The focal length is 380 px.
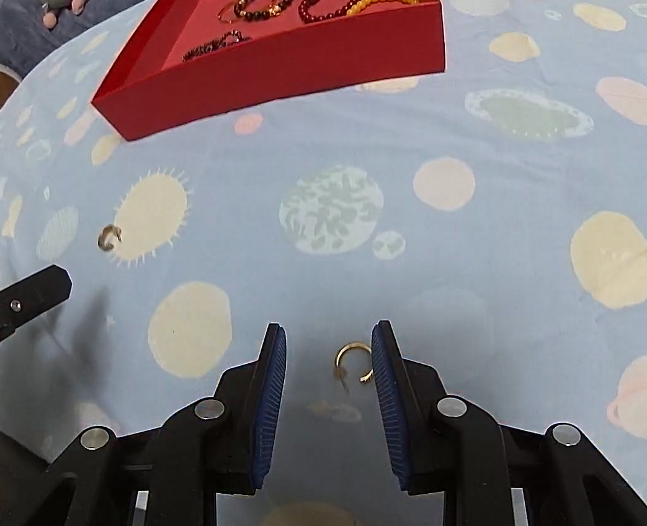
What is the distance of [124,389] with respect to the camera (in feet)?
0.570

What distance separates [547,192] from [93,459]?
193 millimetres

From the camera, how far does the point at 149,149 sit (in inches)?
9.88

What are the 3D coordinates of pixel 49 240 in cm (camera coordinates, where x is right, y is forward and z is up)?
(-21.5, 24.6, 1.5)

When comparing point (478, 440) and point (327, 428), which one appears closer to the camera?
point (478, 440)

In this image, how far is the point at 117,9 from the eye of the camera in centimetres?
78.3

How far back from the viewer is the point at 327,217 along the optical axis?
7.22 inches

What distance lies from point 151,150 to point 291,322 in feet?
0.571

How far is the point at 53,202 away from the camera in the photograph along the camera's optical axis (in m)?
0.266

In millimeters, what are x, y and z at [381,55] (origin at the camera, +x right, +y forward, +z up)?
(34, 198, 119)

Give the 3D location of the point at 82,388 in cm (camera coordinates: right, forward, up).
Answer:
(-13.7, 18.0, -7.3)

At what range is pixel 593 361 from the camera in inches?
4.80

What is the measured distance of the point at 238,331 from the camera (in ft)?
0.561

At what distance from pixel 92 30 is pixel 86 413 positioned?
2.063 ft

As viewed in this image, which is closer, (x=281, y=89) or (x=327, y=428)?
(x=327, y=428)

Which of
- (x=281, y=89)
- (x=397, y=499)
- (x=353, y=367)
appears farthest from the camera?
(x=281, y=89)

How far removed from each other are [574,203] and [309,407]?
0.149 meters

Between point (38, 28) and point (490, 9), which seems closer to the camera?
point (490, 9)

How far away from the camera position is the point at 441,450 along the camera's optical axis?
0.069m

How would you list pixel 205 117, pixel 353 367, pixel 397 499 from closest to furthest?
pixel 397 499 < pixel 353 367 < pixel 205 117

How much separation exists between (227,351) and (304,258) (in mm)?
56

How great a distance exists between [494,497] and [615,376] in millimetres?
107

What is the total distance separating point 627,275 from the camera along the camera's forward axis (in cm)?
13.0
